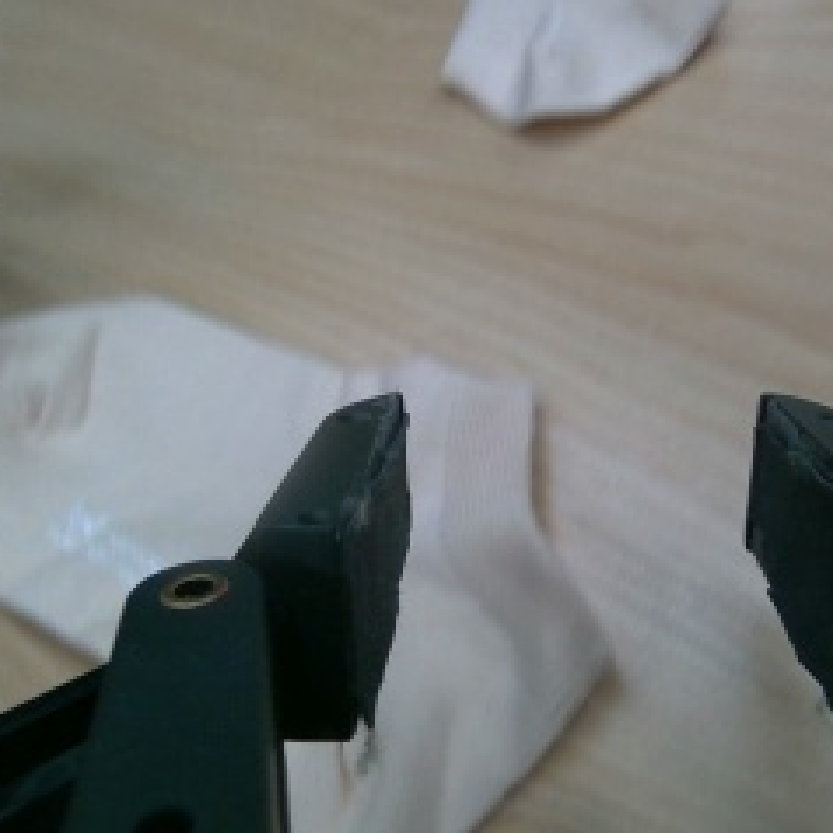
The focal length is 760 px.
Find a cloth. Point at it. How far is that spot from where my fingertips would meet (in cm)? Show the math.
Where the fingertips would meet: at (580, 456), depth: about 11.2 cm
Cloth: at (561, 54), depth: about 21.4 cm
Forward = object depth - fingertip depth = 21.4 - 11.2 = 10.2 cm
Right of the fingertips: about 0.3 cm
Down from the fingertips: about -10.7 cm
Total distance = sqrt(forward^2 + right^2 + down^2) = sqrt(10.2^2 + 0.3^2 + (-10.7)^2) = 14.8 cm
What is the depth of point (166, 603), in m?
0.064
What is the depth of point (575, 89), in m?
0.208
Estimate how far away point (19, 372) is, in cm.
20.9
